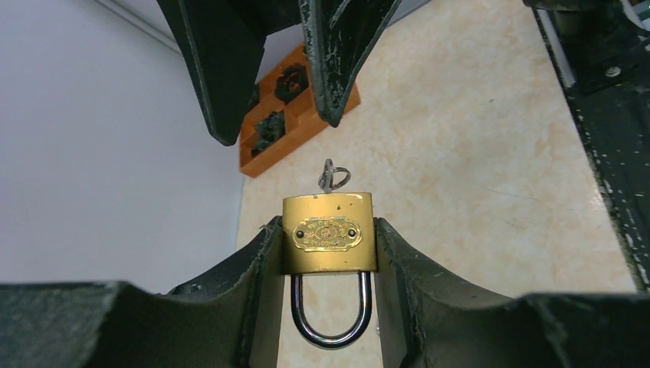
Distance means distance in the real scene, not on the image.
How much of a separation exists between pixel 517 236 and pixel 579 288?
0.272 ft

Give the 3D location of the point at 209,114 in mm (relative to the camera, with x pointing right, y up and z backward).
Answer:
(-55, 31, -149)

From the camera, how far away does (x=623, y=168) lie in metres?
0.366

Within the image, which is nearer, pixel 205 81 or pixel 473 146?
pixel 205 81

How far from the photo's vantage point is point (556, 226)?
392 mm

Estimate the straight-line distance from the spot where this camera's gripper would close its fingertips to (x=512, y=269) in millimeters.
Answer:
353

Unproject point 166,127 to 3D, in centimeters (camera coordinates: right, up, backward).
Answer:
(-38.7, 13.3, -77.9)

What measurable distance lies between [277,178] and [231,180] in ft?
0.539

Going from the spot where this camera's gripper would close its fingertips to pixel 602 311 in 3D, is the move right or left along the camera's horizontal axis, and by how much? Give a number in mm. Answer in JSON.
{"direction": "right", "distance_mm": 27}

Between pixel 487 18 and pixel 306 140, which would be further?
pixel 306 140

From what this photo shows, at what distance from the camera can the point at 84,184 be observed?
623 mm

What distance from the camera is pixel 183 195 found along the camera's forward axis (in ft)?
2.528

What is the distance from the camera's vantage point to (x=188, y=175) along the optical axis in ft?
2.597

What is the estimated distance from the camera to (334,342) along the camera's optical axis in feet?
0.374

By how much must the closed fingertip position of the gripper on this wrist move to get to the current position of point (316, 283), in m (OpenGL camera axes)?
(-0.026, -0.161, -0.452)

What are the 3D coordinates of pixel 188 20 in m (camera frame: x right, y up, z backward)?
(-0.061, 0.070, -0.141)

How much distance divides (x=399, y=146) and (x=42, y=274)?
2.099 feet

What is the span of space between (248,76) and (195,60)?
3.3cm

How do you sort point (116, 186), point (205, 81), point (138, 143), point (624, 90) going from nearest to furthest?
1. point (205, 81)
2. point (624, 90)
3. point (116, 186)
4. point (138, 143)

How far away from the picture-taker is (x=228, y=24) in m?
0.164

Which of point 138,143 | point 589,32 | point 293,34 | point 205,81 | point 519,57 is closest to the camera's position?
point 205,81

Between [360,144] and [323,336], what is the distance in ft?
1.812

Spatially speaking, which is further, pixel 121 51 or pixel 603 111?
pixel 121 51

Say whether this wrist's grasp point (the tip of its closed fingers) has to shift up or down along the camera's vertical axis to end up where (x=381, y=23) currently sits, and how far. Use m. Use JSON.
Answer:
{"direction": "up", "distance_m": 0.091}

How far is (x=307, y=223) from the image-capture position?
0.127 metres

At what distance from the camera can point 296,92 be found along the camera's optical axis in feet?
2.497

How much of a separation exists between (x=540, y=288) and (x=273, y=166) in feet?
1.982
